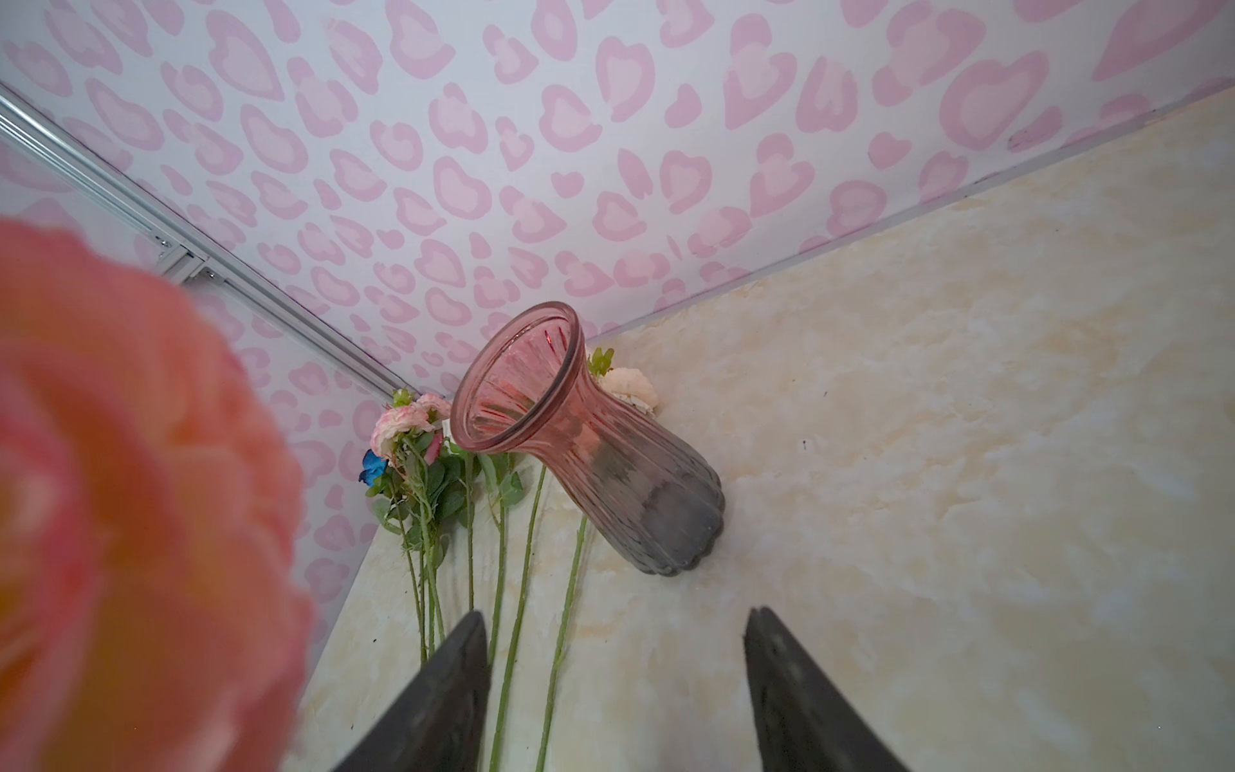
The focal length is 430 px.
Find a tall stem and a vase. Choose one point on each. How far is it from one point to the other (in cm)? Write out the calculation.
Tall stem: at (499, 730), depth ≈ 37.2 cm
Vase: at (598, 435), depth ≈ 26.9 cm
Offset across the image ≈ 26.4 cm
Depth offset = 37.2 - 26.9 = 10.3 cm
Distance = √(offset across the image² + depth offset²) = √(26.4² + 10.3²) = 28.3 cm
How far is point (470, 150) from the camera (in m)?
0.482
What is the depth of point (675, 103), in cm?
41.7
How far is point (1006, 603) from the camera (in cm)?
24.2
